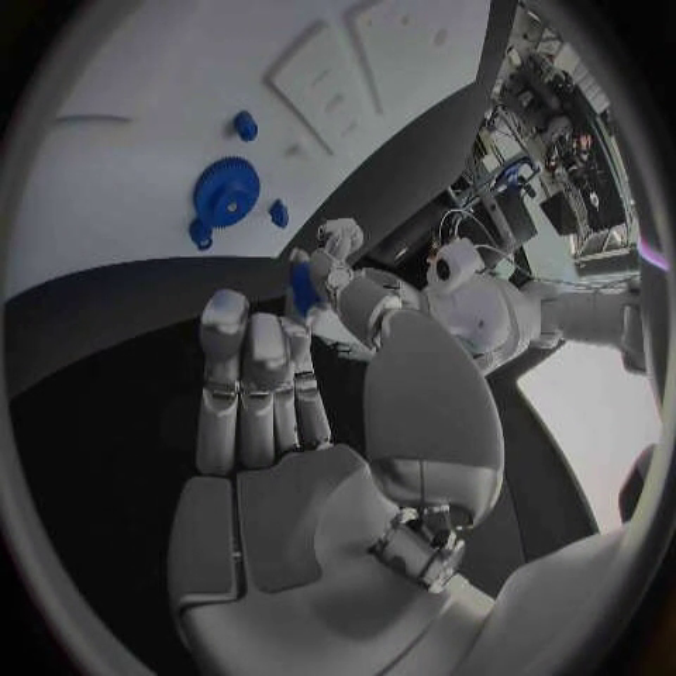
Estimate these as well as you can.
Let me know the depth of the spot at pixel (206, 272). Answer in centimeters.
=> 21.9 cm or so.
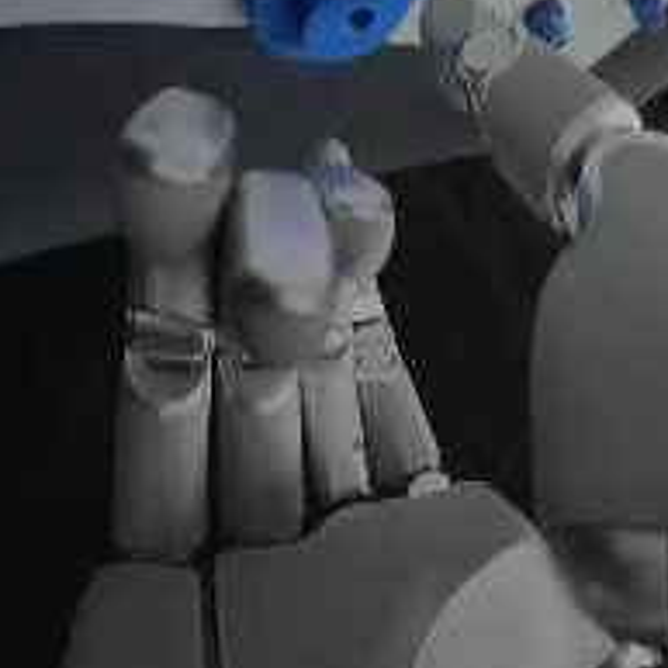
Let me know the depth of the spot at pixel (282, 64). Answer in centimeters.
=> 17.6 cm or so.
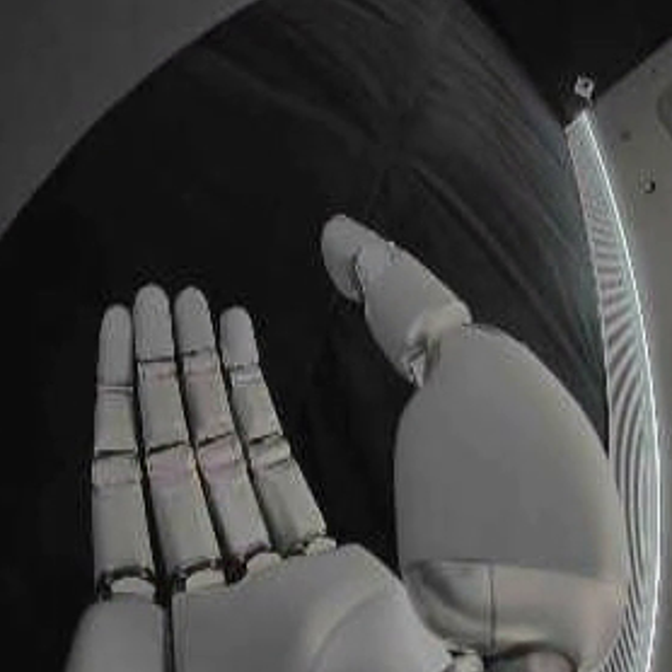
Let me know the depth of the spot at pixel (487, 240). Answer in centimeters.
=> 92.3 cm or so.
